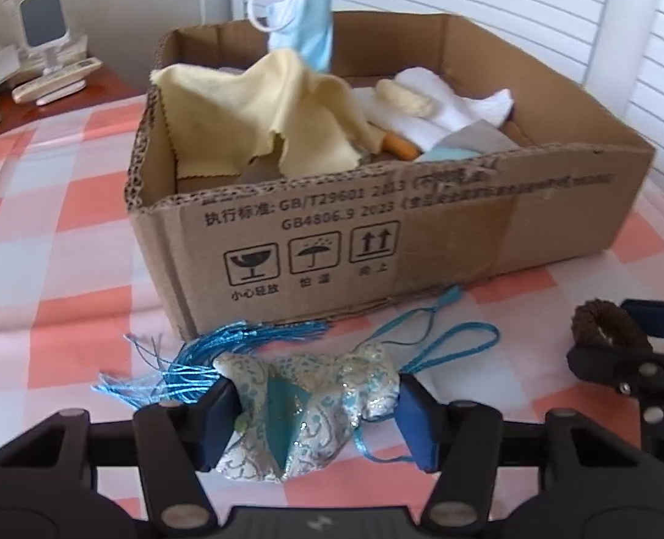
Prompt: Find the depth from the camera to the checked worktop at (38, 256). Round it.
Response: 9 inches

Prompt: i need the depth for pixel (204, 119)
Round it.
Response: 10 inches

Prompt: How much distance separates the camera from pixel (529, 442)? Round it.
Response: 4 inches

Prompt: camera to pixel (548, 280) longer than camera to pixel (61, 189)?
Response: No

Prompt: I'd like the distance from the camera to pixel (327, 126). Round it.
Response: 9 inches

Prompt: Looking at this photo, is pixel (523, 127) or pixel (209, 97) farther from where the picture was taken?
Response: Pixel (523, 127)

